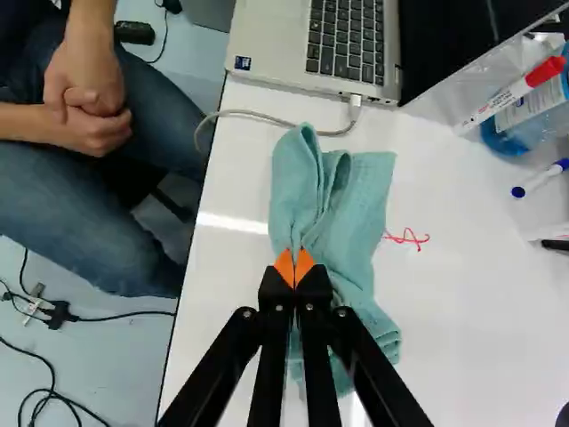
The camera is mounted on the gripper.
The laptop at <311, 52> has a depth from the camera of 27 cm.
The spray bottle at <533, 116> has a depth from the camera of 23 cm.
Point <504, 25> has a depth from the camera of 18 cm.
